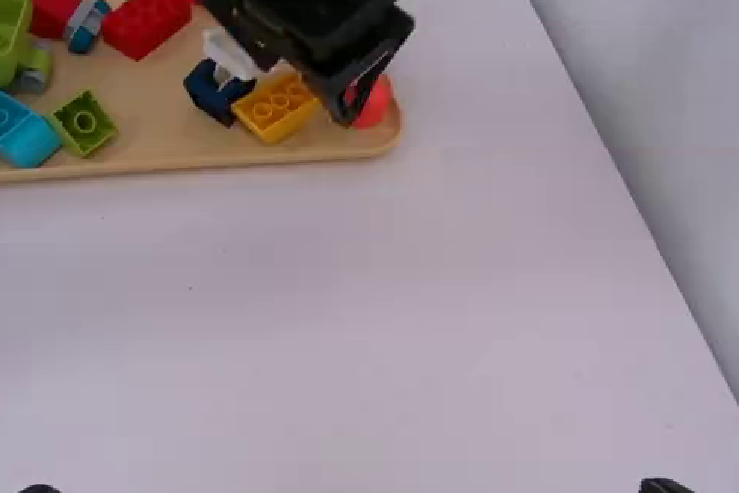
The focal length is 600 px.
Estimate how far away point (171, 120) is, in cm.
42.1
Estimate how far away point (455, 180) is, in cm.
44.9
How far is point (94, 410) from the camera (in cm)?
32.5
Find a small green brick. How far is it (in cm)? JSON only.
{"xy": [85, 124], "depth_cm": 39.0}
